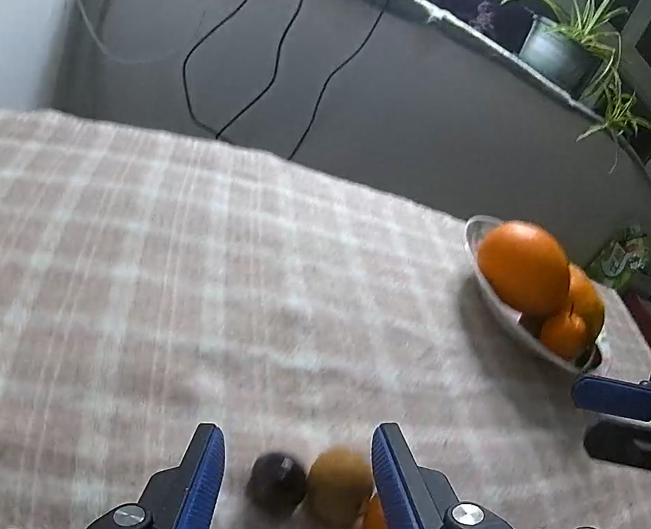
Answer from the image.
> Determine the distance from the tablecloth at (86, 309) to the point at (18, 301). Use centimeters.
3.5 centimetres
